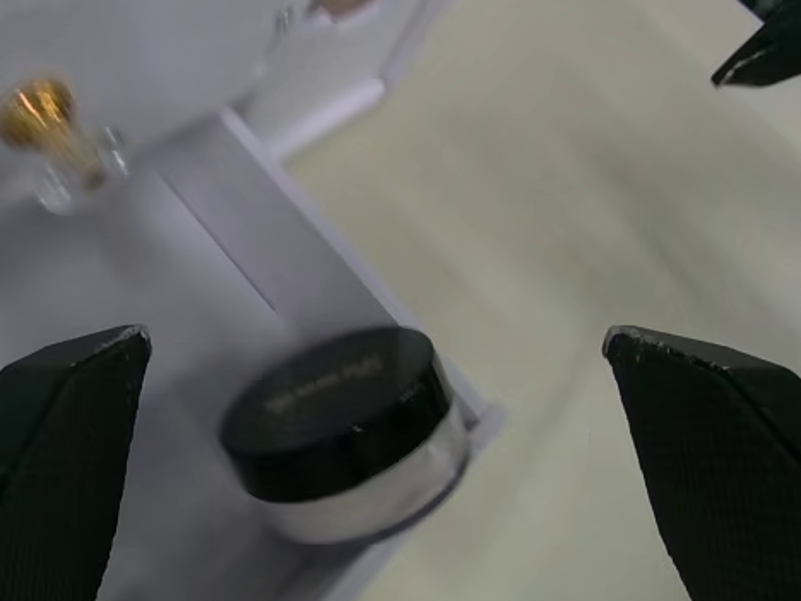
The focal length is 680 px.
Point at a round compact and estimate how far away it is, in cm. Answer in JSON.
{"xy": [348, 442], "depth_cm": 14.0}
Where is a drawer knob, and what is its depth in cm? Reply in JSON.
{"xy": [36, 113], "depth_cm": 12.7}
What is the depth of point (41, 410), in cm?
6.7
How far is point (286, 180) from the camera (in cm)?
19.6
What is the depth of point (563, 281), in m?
0.315
